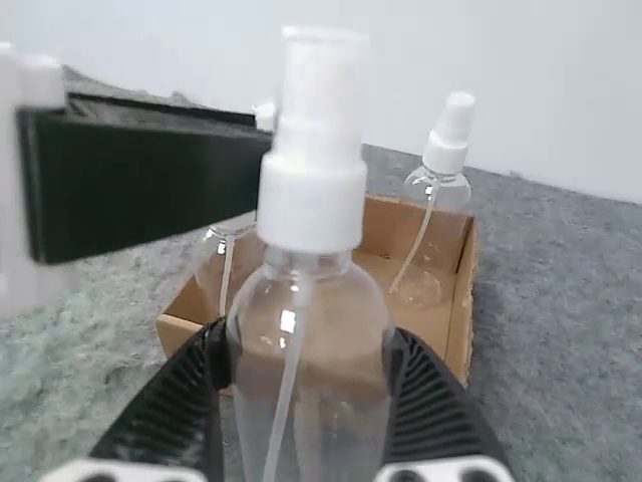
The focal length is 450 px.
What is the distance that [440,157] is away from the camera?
30.9 centimetres

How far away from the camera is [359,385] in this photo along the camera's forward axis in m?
0.12

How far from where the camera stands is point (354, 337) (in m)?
0.11

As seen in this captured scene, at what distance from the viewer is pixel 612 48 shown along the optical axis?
438 millimetres

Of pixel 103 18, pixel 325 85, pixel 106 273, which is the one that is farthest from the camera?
pixel 103 18

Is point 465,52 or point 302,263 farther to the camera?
point 465,52

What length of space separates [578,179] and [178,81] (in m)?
0.54

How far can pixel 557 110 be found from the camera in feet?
1.59

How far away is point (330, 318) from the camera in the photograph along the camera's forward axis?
109 millimetres

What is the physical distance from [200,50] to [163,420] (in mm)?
609

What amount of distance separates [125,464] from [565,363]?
339 millimetres

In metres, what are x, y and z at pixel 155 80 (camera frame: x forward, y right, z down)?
(0.657, -0.253, -0.234)

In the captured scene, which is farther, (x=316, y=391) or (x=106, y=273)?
(x=106, y=273)

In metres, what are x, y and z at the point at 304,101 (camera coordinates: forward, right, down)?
(0.089, -0.005, -0.028)

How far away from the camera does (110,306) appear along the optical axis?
0.36 m

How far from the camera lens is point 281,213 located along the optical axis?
0.322 feet

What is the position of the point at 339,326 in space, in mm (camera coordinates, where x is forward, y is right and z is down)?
(109, 2, 20)

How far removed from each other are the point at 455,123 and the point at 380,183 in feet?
0.85

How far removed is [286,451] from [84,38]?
2.444 feet

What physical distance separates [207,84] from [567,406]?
0.57 m

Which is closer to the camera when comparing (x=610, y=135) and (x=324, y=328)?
(x=324, y=328)

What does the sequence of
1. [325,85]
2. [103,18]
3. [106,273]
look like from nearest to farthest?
[325,85] → [106,273] → [103,18]

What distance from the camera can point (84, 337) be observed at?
0.34 meters
